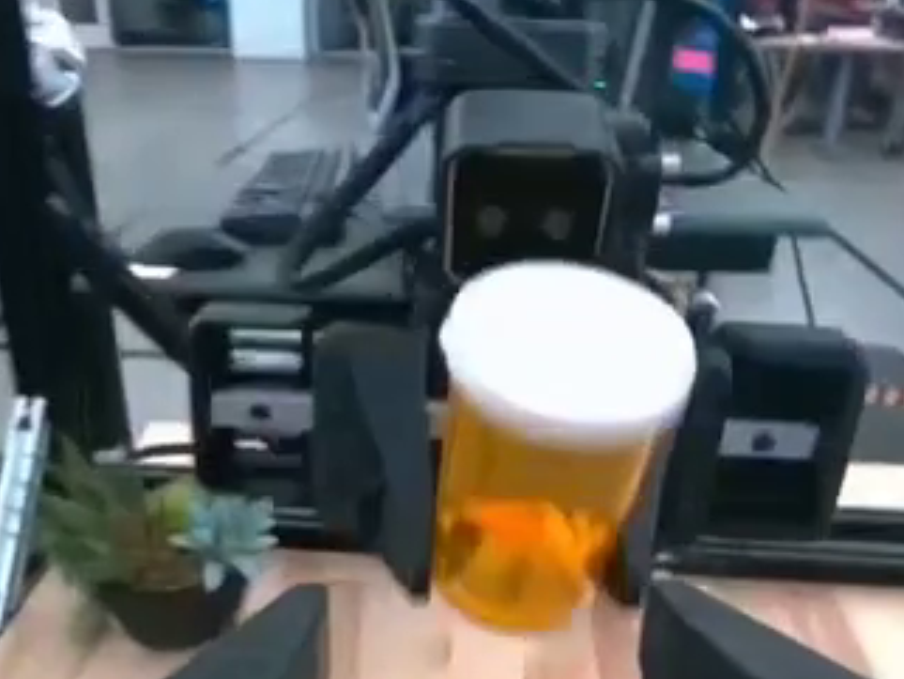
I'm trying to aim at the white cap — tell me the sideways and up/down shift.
right: 0.019 m; up: 0.017 m
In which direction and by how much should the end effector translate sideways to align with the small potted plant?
left: 0.148 m
